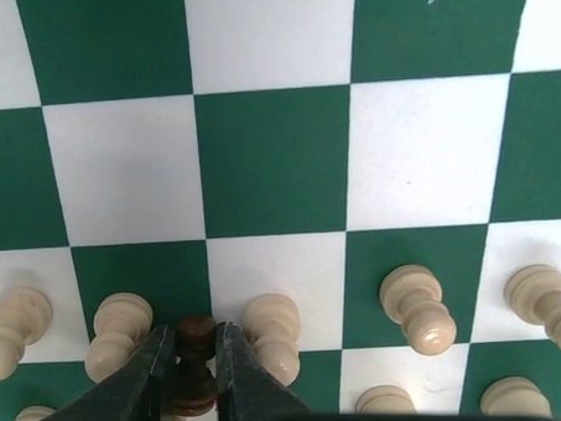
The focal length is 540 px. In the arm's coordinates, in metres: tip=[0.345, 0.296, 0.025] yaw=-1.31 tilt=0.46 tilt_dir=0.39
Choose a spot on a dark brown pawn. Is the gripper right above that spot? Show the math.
Dark brown pawn: pixel (193, 386)
Where the gripper would land: (194, 337)
Error right in the picture ≈ 0.001 m
Error up in the picture ≈ -0.012 m
Picture right, in the arm's axes = (cos(yaw), sin(yaw)) = (cos(-1.31), sin(-1.31)) = (0.258, -0.966)
Picture up, in the arm's axes = (-sin(yaw), cos(yaw)) = (0.966, 0.258)
Move = error right × picture right + error up × picture up = 0.001 × (0.258, -0.966) + (-0.012) × (0.966, 0.258) = (-0.011, -0.004) m
New position = tip + move = (0.345, 0.296) + (-0.011, -0.004) = (0.334, 0.292) m
Length of the move = √((-0.011)² + (-0.004)²) = 0.012 m
Lined up (within 0.02 m)? 0.012 < 0.02, so yes
